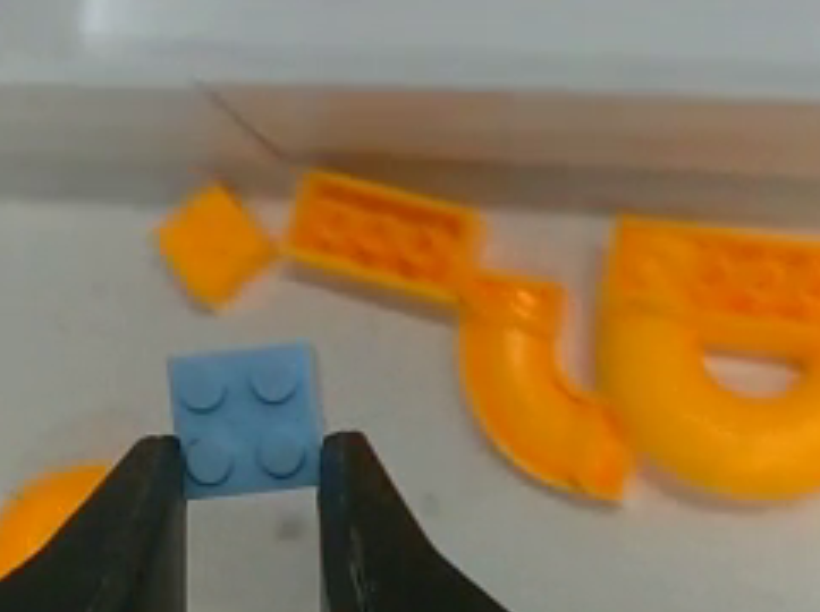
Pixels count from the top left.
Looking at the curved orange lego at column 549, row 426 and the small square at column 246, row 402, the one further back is the curved orange lego.
